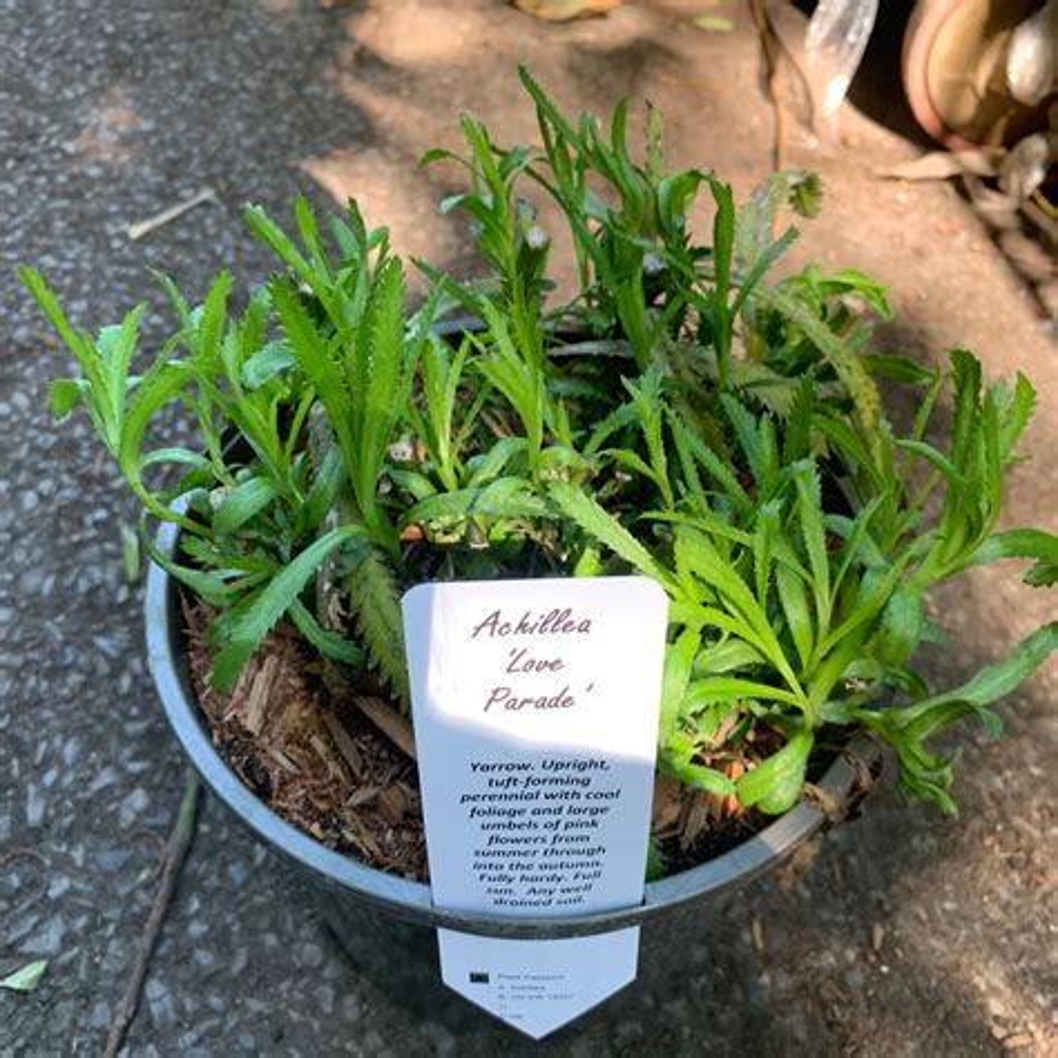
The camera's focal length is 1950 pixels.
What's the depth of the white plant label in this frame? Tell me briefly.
The camera is 44.6 centimeters from the white plant label.
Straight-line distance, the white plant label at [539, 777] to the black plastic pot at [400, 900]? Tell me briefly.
Straight line: 4.8 centimeters.
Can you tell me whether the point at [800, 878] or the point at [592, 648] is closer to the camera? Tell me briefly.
Looks like the point at [592, 648].
